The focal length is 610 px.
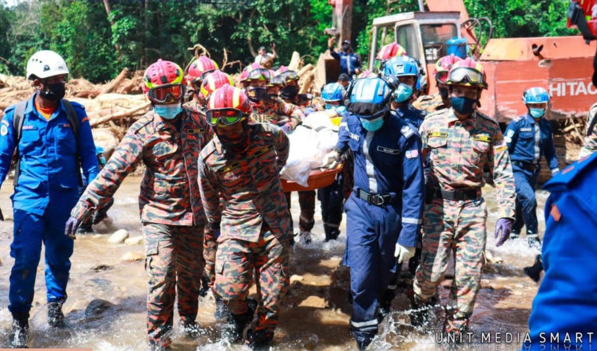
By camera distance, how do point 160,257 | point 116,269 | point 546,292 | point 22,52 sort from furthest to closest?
1. point 22,52
2. point 116,269
3. point 160,257
4. point 546,292

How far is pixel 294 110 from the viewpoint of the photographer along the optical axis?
22.9 ft

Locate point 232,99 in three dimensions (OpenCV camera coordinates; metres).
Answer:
(-0.44, -0.50, 4.00)

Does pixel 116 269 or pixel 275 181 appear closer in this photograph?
pixel 275 181

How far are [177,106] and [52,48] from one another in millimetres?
23073

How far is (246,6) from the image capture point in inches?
869

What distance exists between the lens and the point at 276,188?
434 cm

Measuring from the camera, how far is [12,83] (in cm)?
1606

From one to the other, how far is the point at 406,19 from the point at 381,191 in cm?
772

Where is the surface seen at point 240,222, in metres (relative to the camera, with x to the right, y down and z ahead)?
(-0.40, 0.33, 4.21)

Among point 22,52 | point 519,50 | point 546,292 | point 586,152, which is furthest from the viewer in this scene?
point 22,52

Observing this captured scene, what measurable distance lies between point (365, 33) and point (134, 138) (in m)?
19.3

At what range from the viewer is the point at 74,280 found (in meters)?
6.20

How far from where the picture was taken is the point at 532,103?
7180 mm

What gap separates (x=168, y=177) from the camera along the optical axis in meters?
4.30

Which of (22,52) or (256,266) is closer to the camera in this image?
(256,266)

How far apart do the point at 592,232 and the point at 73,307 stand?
16.4ft

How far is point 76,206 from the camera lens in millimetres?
4070

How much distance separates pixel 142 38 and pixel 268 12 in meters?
4.90

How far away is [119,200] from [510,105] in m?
6.87

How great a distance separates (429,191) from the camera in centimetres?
461

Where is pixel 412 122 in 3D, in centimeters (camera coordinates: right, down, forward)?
(97, -45, 519)

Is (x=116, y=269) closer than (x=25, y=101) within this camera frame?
No
